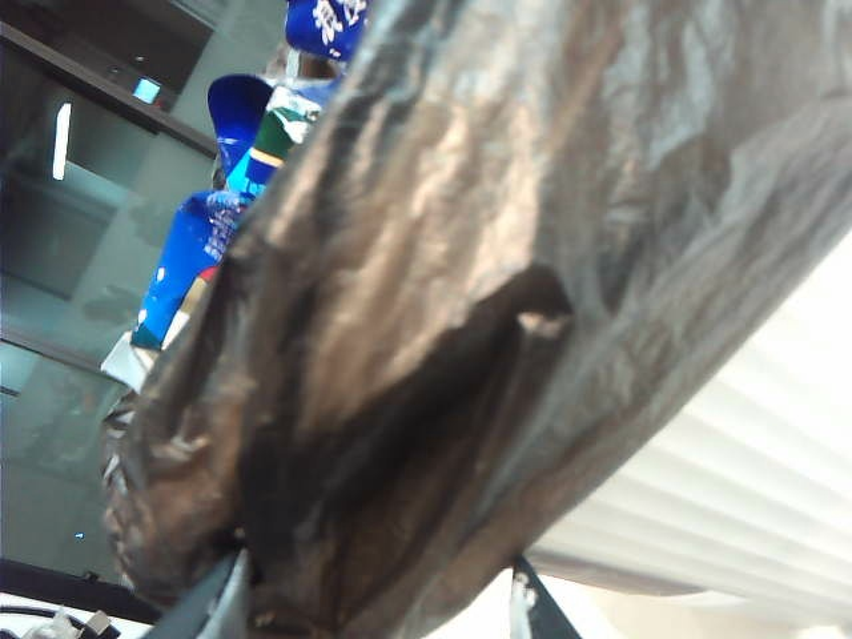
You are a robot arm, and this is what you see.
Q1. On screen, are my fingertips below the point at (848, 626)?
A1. No.

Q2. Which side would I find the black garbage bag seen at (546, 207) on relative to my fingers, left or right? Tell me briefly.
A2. Should be right.

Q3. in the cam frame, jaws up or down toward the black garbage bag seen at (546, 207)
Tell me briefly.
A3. Up, in its own frame.

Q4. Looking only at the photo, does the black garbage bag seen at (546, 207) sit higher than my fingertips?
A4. Yes.

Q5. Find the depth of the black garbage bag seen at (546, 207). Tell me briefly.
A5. I'd estimate 73 mm.

